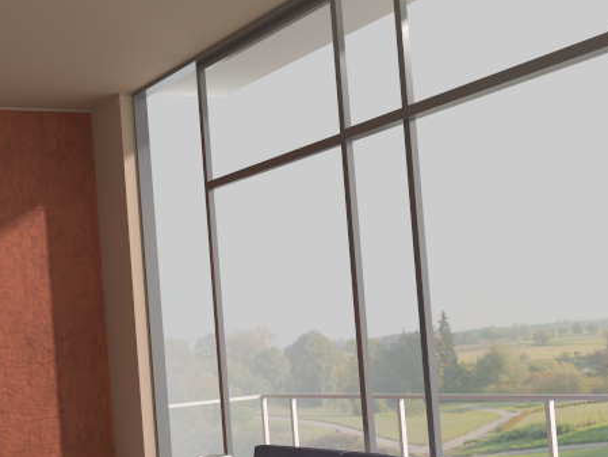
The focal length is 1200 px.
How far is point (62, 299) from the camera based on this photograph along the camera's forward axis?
27.5 feet

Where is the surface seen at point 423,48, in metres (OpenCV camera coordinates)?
(2.48, -3.73, 24.93)

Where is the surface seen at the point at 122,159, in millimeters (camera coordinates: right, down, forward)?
(-1189, -452, 8120)

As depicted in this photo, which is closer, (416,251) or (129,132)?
(416,251)

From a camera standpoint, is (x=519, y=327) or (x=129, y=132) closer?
(x=129, y=132)

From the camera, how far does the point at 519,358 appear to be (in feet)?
78.9

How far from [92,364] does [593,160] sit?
685 inches

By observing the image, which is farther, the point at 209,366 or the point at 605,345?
the point at 209,366

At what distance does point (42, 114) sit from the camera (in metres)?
8.48

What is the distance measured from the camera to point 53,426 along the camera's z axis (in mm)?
8256

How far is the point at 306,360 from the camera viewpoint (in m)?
24.9

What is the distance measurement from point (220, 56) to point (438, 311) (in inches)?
705

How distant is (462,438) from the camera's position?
79.3 feet

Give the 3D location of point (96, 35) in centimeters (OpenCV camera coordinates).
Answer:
(-111, -103, 666)

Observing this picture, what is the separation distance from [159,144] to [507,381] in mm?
8855

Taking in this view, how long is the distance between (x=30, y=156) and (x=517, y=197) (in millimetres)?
17066

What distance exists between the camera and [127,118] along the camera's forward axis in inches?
321

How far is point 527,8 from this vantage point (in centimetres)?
2456

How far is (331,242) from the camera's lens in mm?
25023

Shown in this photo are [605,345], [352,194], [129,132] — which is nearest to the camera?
[352,194]

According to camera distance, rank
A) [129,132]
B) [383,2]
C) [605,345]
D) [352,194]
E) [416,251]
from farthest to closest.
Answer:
[605,345] → [129,132] → [383,2] → [352,194] → [416,251]

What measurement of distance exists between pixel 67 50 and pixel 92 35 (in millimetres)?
349

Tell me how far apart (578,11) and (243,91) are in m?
7.17
